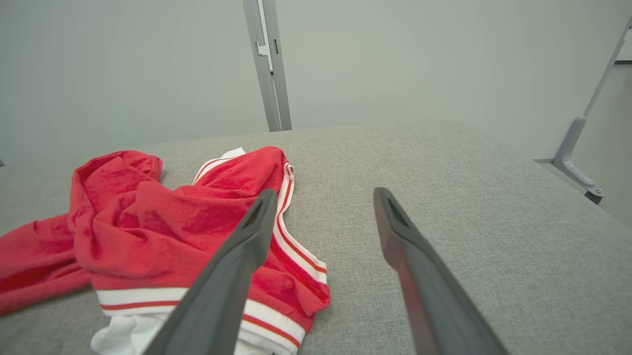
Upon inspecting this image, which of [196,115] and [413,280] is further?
[196,115]

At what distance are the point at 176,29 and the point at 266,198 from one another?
0.735 m

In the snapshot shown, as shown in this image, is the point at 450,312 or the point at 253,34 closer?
the point at 450,312

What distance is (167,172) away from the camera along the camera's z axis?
0.354 metres

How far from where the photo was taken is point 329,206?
27.0cm

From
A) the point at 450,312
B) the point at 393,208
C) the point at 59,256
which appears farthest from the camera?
the point at 59,256

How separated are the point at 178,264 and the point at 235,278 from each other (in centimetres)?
14.0

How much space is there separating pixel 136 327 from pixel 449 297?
0.209 m

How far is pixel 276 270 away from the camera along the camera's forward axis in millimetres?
188

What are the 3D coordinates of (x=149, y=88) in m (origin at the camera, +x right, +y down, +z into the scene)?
(-0.478, -0.257, 0.699)

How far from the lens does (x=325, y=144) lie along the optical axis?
1.318ft

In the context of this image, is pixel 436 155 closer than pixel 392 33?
Yes

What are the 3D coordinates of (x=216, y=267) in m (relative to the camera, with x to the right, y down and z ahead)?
(-0.027, 0.025, 0.068)

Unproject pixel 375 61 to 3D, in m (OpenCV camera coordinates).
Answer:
(0.173, -0.326, 0.680)

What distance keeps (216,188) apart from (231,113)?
572 mm

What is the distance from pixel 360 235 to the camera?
0.236 m

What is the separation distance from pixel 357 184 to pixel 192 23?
628 mm

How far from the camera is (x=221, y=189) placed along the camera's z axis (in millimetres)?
231

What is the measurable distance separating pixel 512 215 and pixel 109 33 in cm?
93.3

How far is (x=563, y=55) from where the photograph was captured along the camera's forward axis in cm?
66.3

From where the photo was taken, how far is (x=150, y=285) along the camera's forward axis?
0.174 m

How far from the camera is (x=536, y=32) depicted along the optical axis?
2.076 ft

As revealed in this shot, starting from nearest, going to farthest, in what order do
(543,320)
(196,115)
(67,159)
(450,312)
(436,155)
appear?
(450,312)
(543,320)
(436,155)
(67,159)
(196,115)
